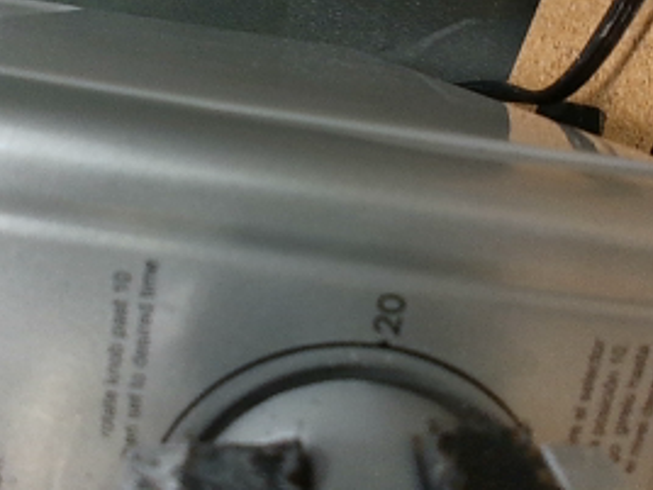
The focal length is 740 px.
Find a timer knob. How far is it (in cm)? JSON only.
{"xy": [344, 405], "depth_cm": 7.4}
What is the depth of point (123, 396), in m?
0.074
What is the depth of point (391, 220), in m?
0.070
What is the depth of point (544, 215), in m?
0.072
